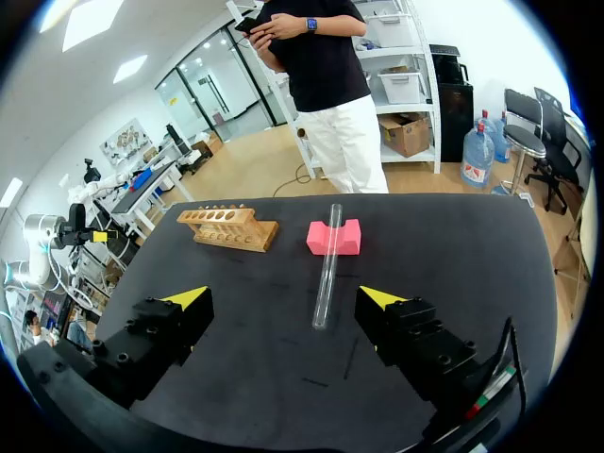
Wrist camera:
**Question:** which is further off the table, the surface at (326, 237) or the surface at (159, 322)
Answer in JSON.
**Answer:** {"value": "surface at (159, 322)"}

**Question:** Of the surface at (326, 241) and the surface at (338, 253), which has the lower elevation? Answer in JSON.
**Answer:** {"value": "surface at (338, 253)"}

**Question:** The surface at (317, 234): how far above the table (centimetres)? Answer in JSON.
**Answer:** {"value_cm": 4}

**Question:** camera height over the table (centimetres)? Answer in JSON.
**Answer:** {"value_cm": 27}

